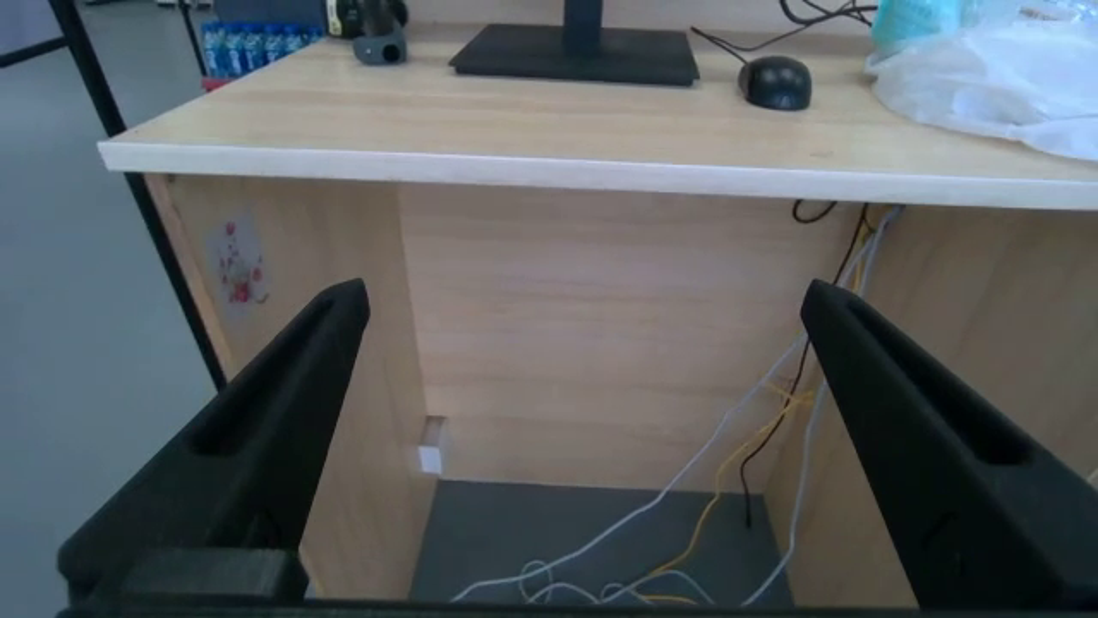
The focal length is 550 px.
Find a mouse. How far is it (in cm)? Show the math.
Pixel: (776, 78)
Endpoints: (740, 84), (810, 84)
Size in pixels = 810 - 740 = 70 px
Actual size ~ 5.5 cm
Depth = focal length * actual size / size in pixels = 550 * 5.5 / 70 = 43.2 cm
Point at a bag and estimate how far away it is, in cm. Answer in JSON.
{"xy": [992, 79], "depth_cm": 38.8}
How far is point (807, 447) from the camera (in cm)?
102.4
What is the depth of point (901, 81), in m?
0.450
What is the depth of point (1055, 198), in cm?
34.6
